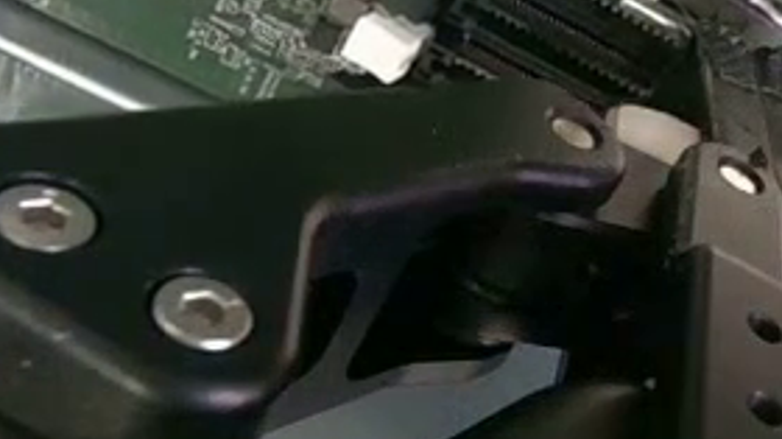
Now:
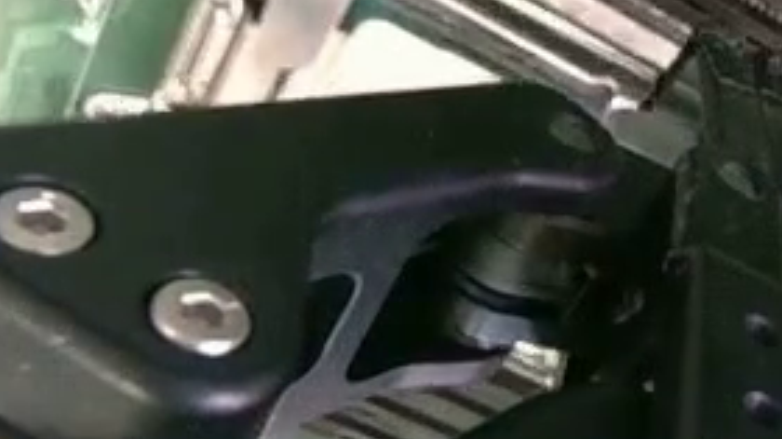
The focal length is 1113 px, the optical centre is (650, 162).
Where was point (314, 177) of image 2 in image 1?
on the gripper
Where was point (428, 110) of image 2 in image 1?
on the gripper
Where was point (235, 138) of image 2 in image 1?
on the gripper
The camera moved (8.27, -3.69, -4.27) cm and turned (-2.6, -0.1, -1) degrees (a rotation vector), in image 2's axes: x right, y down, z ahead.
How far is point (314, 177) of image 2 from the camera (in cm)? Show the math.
Same point in image 1: it moves with the camera, so can't triangulate
Estimated depth ≈ 8.7 cm
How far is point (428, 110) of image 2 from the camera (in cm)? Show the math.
Same point in image 1: it moves with the camera, so can't triangulate
Estimated depth ≈ 10.1 cm
